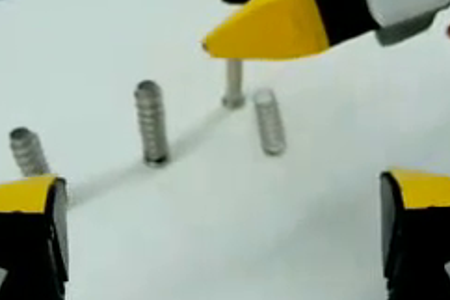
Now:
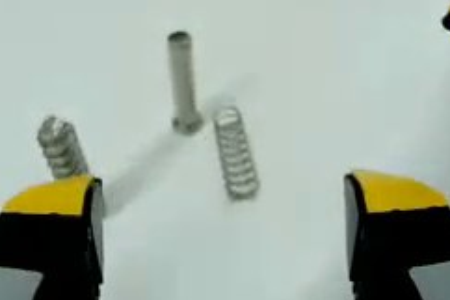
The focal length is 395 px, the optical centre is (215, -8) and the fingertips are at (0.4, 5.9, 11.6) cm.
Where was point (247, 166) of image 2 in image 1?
[278, 131]
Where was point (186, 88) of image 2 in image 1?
[235, 73]
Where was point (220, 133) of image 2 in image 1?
[259, 109]
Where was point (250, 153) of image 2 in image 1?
[281, 125]
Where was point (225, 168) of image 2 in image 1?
[262, 132]
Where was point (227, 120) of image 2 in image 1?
[265, 100]
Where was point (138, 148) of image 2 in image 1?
[195, 116]
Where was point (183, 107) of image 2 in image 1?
[231, 88]
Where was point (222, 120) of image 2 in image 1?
[260, 100]
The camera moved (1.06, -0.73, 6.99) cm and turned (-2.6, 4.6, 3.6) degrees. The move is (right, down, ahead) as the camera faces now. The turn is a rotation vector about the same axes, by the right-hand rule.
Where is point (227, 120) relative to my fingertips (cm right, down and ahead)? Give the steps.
In image 1: (265, 100)
Lens distortion: small
Corrected for the turn = (265, 100) rotated by (2.6, -4.6, -3.6) degrees = (239, 78)
Disparity in y = 78 - 120 = -42 px
Pixels from centre = 78 - (-8) = 86 px
Depth = (focal length * move down - pixels from centre * move ahead) / disparity = (395 * (-0.73) - 86 * 6.99) / (-42) = (-288.35 - 601.14) / (-42) = -889.49 / (-42) = 21.2 cm
Right of the camera ~ 0.7 cm
Down from the camera ~ 7.1 cm
Offset = (right, down, depth) - fingertips = (0.7, 7.1, 21.2) - (0.4, 5.9, 11.6) = (0.3, 1.2, 9.6) cm
Between the fingers? no
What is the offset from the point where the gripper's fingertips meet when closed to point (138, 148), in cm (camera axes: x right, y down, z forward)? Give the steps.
In image 1: (195, 116)
Lens distortion: too large to triangulate
Depth ~ 19.5 cm
Right of the camera ~ -4.1 cm
Down from the camera ~ 8.2 cm
Offset = (right, down, depth) - fingertips = (-4.1, 8.2, 19.5) - (0.4, 5.9, 11.6) = (-4.5, 2.3, 7.9) cm
Between the fingers? no
